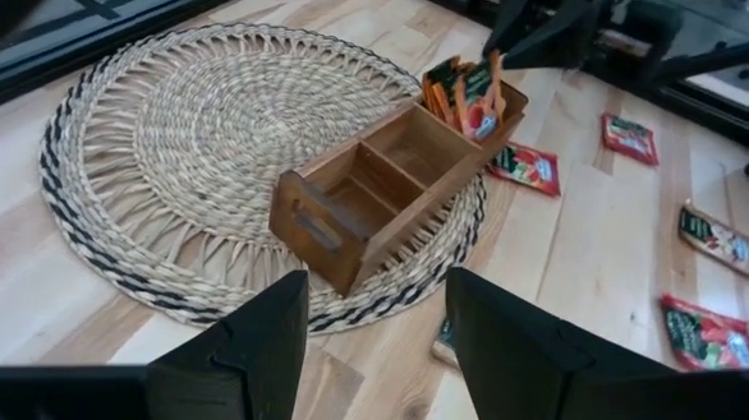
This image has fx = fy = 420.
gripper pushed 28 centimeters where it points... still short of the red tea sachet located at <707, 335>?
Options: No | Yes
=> No
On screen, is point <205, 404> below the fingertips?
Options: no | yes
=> yes
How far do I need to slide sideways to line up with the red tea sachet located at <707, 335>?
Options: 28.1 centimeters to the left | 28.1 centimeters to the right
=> 28.1 centimeters to the right
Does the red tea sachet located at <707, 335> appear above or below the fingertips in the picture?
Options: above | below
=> below
